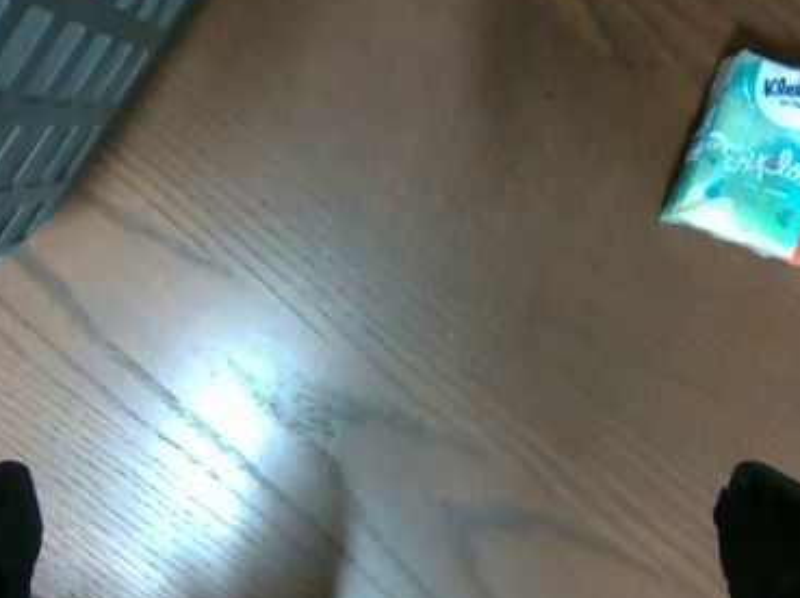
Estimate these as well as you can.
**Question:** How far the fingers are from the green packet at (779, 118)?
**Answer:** 10.4 inches

